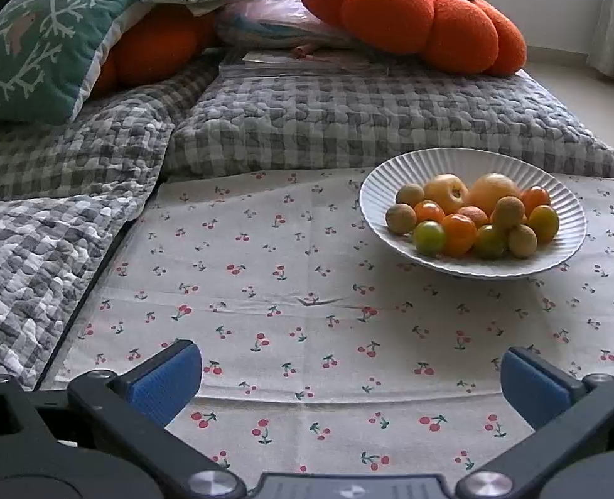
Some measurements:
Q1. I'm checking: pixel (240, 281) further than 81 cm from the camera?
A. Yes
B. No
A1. B

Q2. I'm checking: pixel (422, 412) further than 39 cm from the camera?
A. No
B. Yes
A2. A

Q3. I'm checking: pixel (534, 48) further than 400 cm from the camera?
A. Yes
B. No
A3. B

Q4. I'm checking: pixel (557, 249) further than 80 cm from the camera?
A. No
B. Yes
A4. A

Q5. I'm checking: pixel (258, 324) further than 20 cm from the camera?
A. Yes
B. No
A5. A

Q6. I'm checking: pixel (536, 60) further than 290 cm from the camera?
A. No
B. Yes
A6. A

